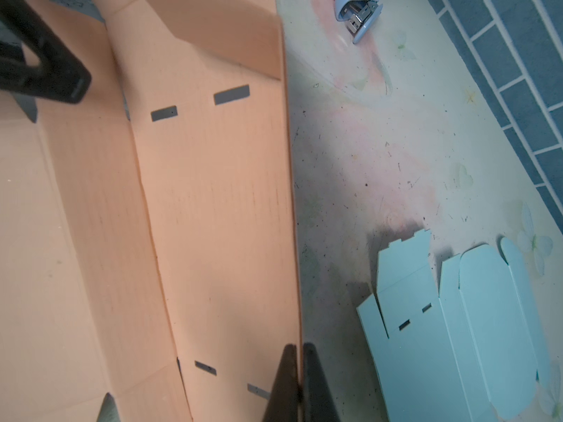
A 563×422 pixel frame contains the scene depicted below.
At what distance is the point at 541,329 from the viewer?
338 mm

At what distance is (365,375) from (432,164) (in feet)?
0.862

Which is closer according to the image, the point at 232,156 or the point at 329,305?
the point at 232,156

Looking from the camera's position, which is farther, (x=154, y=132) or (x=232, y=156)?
(x=154, y=132)

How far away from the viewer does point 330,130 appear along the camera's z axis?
0.265 meters

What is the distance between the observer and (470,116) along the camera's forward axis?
1.209 feet

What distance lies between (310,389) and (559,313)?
0.578 metres

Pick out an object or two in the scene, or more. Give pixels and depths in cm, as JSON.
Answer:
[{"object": "raised long wall", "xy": [216, 219], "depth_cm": 12.4}]

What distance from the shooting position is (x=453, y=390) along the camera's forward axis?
26.2 cm

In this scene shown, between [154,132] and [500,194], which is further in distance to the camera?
[500,194]

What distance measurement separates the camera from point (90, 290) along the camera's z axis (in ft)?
0.440

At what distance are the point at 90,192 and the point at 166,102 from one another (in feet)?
0.197

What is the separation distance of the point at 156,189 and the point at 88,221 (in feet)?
0.117

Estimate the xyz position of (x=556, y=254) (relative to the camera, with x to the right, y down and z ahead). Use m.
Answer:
(0.506, 0.074, 0.400)

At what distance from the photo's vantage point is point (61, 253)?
0.426 ft

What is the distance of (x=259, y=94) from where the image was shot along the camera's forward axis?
3.96 inches

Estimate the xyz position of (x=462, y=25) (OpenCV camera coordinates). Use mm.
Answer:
(299, -285, 384)

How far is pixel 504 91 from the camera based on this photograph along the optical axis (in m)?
0.388
